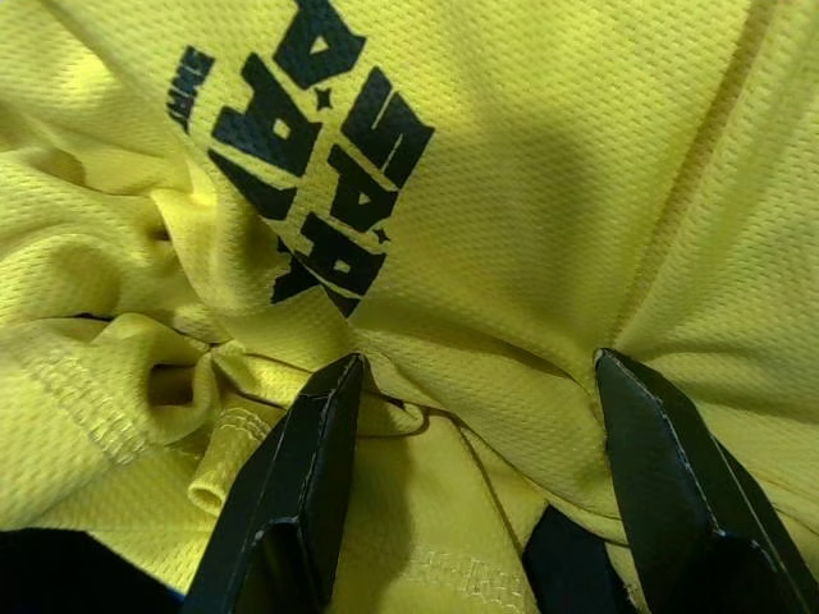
Find the printed black lettering in the camera frame (x right, y down, z forward) and report its coordinates in cm.
(-0.3, -2.2, 7.1)
